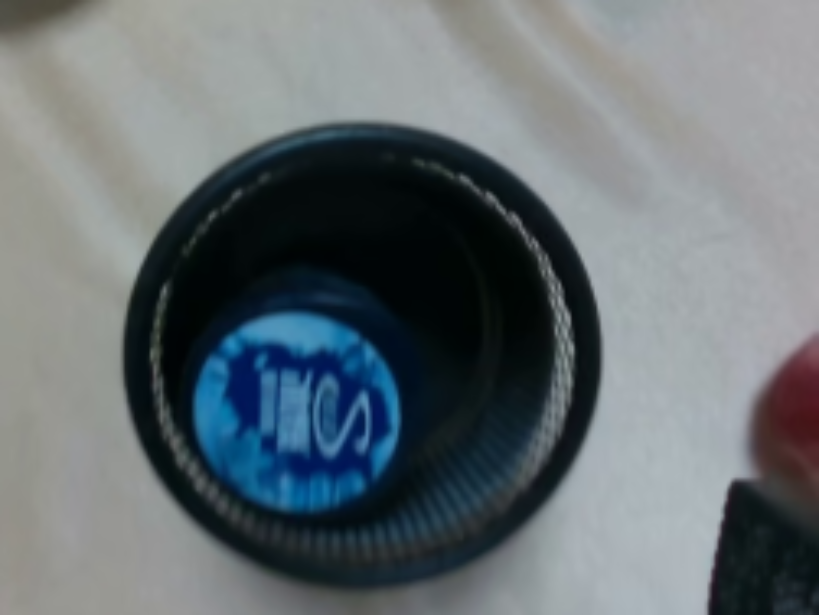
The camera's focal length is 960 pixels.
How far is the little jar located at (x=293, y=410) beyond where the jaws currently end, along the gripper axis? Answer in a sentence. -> Looking down the gripper's axis, the fingertips are behind the little jar located at (x=293, y=410) by 0.064 m.
